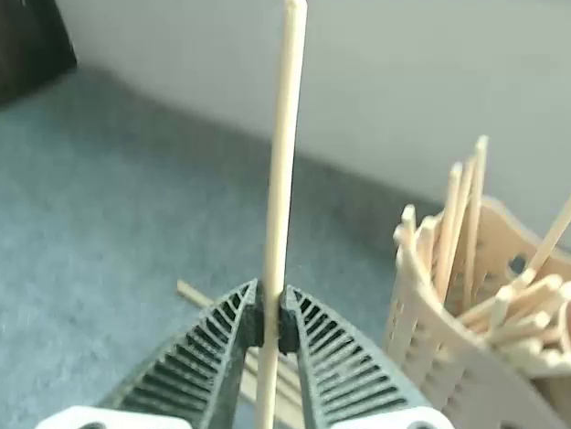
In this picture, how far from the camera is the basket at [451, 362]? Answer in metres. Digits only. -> 0.200
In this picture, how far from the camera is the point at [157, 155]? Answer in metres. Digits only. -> 0.536
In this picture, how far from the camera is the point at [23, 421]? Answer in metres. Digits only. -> 0.313
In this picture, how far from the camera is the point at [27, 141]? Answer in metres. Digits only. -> 0.563
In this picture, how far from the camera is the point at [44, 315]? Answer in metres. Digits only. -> 0.377
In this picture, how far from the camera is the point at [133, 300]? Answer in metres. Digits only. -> 0.385
